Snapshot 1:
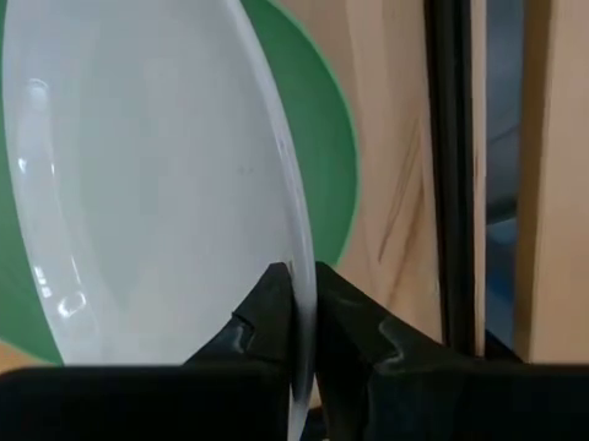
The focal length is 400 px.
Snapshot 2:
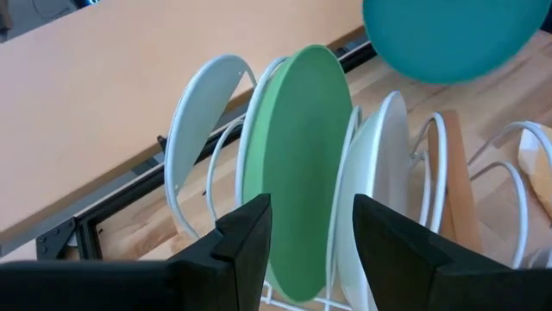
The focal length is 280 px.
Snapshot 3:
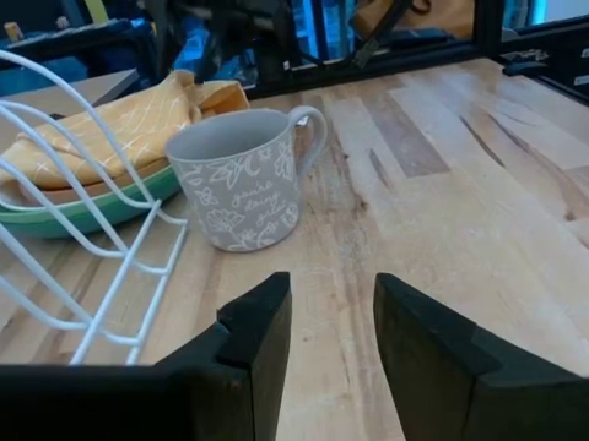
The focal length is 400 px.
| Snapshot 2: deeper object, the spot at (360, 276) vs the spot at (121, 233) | spot at (121, 233) |
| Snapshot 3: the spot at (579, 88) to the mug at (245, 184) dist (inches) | 28 |
